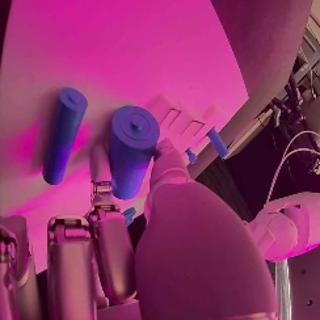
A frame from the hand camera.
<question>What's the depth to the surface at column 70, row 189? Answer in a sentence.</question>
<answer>The surface at column 70, row 189 lies at roughly 0.142 m from the camera.</answer>
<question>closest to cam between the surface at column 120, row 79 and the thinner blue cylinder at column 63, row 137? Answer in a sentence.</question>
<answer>Of the surface at column 120, row 79 and the thinner blue cylinder at column 63, row 137, the lower depth value goes to the thinner blue cylinder at column 63, row 137.</answer>
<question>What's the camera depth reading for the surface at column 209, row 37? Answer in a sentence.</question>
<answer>The camera's distance to the surface at column 209, row 37 comes out to 0.127 m.</answer>
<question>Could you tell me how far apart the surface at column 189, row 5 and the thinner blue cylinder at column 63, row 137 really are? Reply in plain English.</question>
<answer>Straight-line distance, the surface at column 189, row 5 to the thinner blue cylinder at column 63, row 137: 0.093 m.</answer>
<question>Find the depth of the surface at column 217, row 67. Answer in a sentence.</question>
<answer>The image puts the surface at column 217, row 67 at a depth of 0.168 m.</answer>
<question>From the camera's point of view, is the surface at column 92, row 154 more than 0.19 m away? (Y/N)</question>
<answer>N</answer>
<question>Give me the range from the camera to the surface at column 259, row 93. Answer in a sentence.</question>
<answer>Along the camera's viewing axis, the surface at column 259, row 93 is 0.393 m out.</answer>
